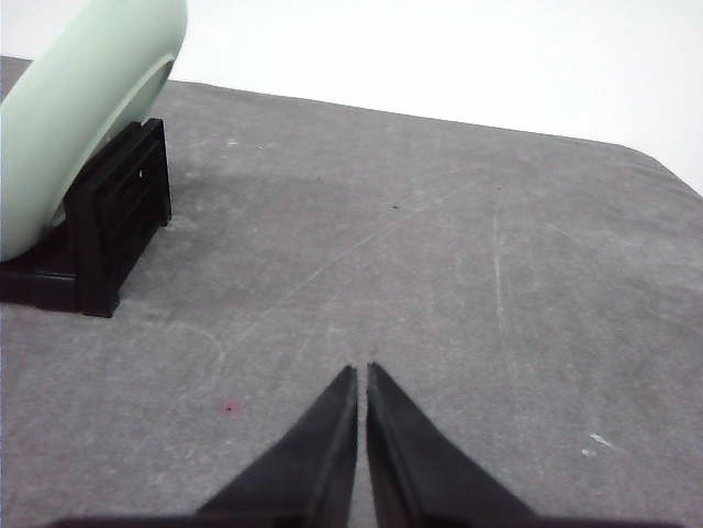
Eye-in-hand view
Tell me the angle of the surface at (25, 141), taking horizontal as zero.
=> 84°
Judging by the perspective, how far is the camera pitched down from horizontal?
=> 34°
